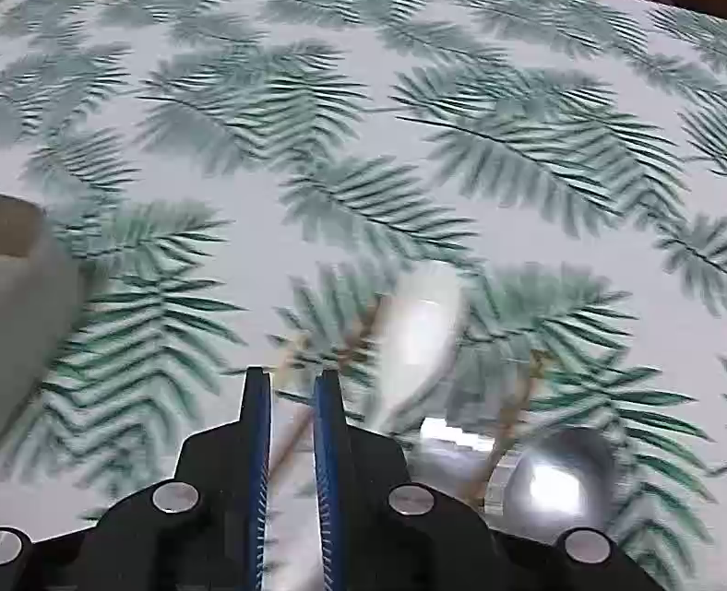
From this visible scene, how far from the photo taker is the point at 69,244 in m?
0.299

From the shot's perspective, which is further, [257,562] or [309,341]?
[309,341]

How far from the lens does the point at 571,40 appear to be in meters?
0.426

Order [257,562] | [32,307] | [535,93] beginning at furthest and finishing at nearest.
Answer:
[535,93], [32,307], [257,562]

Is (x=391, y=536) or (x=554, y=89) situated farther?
(x=554, y=89)

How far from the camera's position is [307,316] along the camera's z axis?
0.259m

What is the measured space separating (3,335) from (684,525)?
0.291 meters

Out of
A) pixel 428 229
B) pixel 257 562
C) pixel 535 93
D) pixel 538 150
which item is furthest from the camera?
pixel 535 93

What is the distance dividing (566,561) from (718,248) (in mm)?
269

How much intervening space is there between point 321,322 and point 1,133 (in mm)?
348

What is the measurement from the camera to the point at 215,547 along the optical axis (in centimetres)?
7.3

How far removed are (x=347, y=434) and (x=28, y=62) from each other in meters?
0.588

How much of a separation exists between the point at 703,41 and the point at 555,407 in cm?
42.8

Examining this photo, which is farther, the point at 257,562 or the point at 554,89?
the point at 554,89

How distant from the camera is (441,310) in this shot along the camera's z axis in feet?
0.771

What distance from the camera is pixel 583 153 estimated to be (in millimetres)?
326

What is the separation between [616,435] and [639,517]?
1.44 inches

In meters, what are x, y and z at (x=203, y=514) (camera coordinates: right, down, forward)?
(-0.022, 0.032, 0.076)

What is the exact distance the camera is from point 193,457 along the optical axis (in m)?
0.090

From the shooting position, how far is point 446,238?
28.7 centimetres

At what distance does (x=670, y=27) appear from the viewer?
45.0cm

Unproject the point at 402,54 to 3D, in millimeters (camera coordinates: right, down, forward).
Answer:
(34, -186, 416)

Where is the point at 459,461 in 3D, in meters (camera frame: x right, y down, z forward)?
(0.038, 0.064, 0.211)
